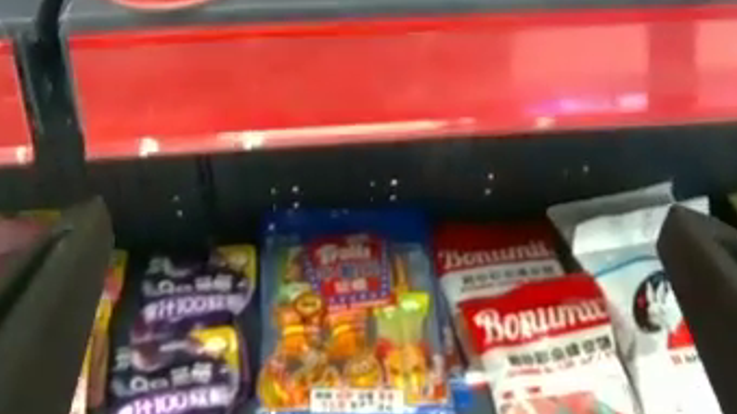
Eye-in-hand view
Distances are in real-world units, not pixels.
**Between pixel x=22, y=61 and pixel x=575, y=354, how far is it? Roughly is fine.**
The distance is about 48 centimeters.

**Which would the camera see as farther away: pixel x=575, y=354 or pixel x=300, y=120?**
My answer is pixel x=575, y=354.

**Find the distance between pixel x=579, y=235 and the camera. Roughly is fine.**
I'd say 64 centimeters.

